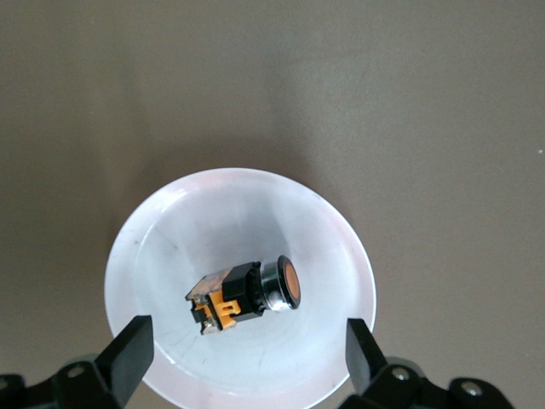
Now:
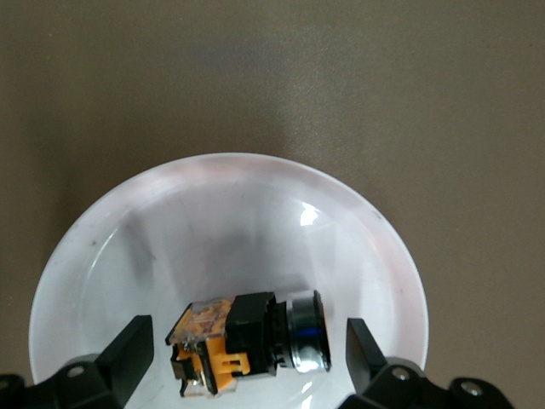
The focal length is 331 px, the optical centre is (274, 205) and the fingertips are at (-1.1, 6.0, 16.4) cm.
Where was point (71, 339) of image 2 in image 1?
[132, 308]
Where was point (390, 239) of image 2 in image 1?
[335, 215]
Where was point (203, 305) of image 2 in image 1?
[213, 276]
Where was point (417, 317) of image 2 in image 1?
[366, 269]
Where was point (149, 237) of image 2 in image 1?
[170, 233]
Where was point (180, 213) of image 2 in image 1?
[188, 215]
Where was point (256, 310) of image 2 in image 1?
[242, 273]
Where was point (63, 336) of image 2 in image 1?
[126, 307]
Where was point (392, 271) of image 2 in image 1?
[344, 237]
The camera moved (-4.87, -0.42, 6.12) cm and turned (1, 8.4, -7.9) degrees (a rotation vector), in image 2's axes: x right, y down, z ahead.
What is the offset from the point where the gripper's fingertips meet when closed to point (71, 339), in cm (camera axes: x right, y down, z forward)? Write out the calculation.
In image 1: (132, 308)
Lens distortion: small
Without the rotation = (132, 308) rotated by (-1, -8.4, 7.9) degrees = (54, 297)
Disparity in y = 297 − 339 = -42 px
Pixels from centre = 297 − 205 = 92 px
Depth = (focal length × move down − pixels from centre × move ahead) / disparity = (331 × (-0.42) − 92 × 6.12) / (-42) = (-139.02 − 563.04) / (-42) = -702.06 / (-42) = 16.7 cm
Right of the camera ≈ -10.4 cm
Down from the camera ≈ 6.8 cm
Offset = (right, down, depth) − fingertips = (-10.4, 6.8, 16.7) − (-1.1, 6.0, 16.4) = (-9.3, 0.8, 0.3) cm
Between the fingers? no
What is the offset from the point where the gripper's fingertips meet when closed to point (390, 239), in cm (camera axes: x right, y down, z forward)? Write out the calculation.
In image 1: (335, 215)
Lens distortion: small
Without the rotation = (335, 215) rotated by (-1, -8.4, 7.9) degrees = (284, 225)
Disparity in x = 284 − 390 = -106 px
Pixels from centre = 284 − 274 = 10 px
Depth = (focal length × move right − pixels from centre × move ahead) / disparity = (331 × (-4.87) − 10 × 6.12) / (-106) = (-1611.97 − 61.2) / (-106) = -1673.17 / (-106) = 15.8 cm
Right of the camera = (x − centre x) × depth / focal length = (390 − 274) × 15.8 / 331 = 5.5 cm
Down from the camera = (y − centre y) × depth / focal length = (239 − 205) × 15.8 / 331 = 1.6 cm
Offset = (right, down, depth) − fingertips = (5.5, 1.6, 15.8) − (-1.1, 6.0, 16.4) = (6.6, -4.4, -0.6) cm
Between the fingers? no
